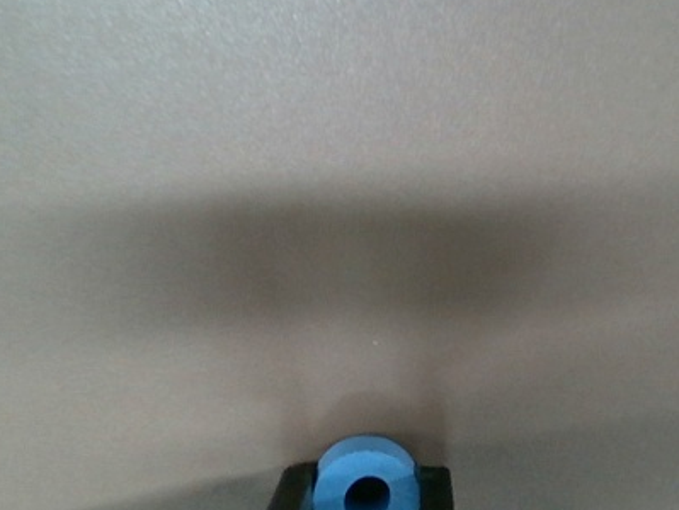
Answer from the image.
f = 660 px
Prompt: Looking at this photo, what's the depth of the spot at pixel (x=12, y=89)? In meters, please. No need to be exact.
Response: 0.14 m.

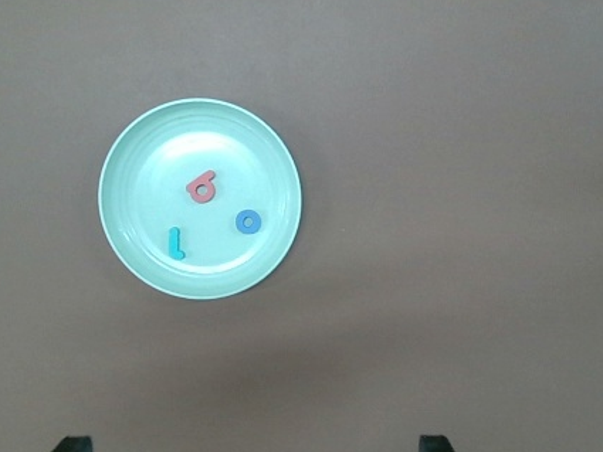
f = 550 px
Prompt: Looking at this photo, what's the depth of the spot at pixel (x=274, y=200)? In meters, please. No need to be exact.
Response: 0.56 m.

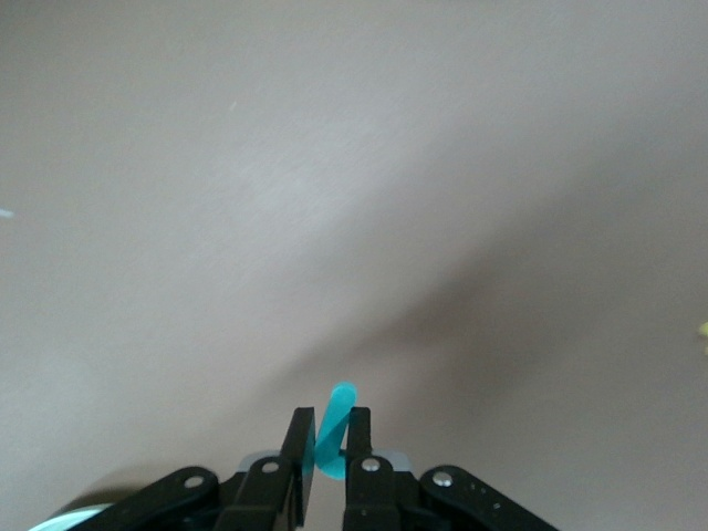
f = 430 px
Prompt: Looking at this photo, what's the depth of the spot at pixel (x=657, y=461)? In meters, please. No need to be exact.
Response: 0.28 m.

